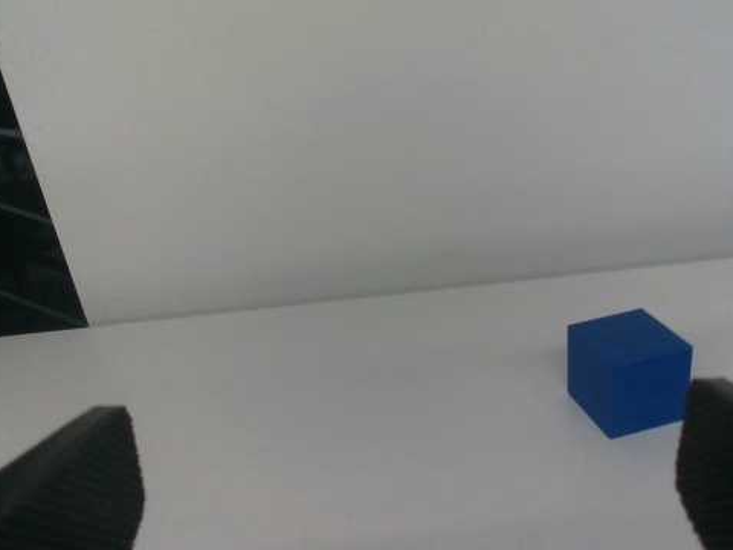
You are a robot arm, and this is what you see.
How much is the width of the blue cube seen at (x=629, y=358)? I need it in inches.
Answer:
about 3.0 in
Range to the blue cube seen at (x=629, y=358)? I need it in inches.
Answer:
about 15.3 in
